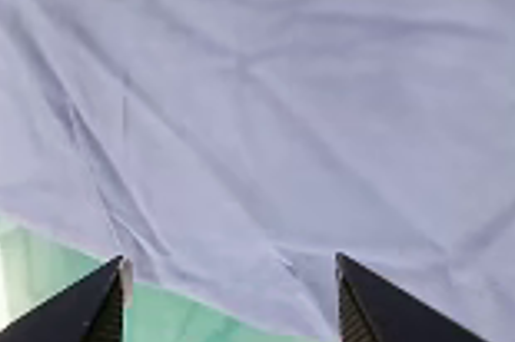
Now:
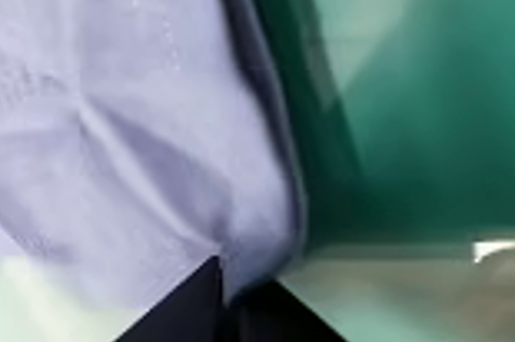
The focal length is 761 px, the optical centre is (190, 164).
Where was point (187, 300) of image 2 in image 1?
on the gripper
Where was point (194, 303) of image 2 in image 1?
on the gripper
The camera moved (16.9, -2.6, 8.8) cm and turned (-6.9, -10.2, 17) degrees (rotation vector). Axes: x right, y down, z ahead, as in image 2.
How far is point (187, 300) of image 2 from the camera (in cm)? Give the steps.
Same point in image 1: it moves with the camera, so can't triangulate
Depth by eye ≈ 13.9 cm
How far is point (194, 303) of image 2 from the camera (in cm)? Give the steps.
Same point in image 1: it moves with the camera, so can't triangulate
Depth by eye ≈ 13.8 cm
